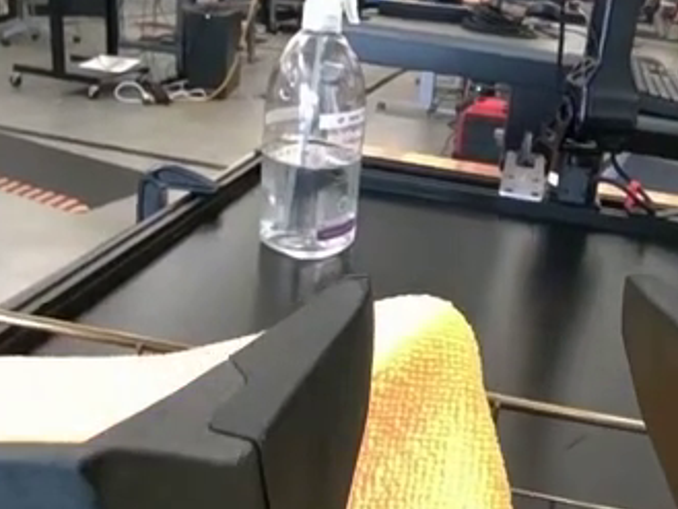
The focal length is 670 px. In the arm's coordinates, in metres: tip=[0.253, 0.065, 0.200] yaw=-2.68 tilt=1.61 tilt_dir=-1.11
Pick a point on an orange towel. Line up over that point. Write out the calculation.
Orange towel: pixel (425, 427)
Going straight down, the gripper lands: below the picture
Error right in the picture ≈ -0.009 m
Error up in the picture ≈ 0.019 m
Picture right, in the arm's axes = (cos(yaw), sin(yaw)) = (cos(-2.68), sin(-2.68)) = (-0.895, -0.445)
Picture up, in the arm's axes = (-sin(yaw), cos(yaw)) = (0.445, -0.895)
Move = error right × picture right + error up × picture up = -0.009 × (-0.895, -0.445) + 0.019 × (0.445, -0.895) = (0.017, -0.013) m
Goal = tip + move = (0.253, 0.065) + (0.017, -0.013) = (0.270, 0.052) m
Length of the move = √(0.017² + (-0.013)²) = 0.021 m
Already lined up (within 0.02 m)? 0.021 ≥ 0.02, so no
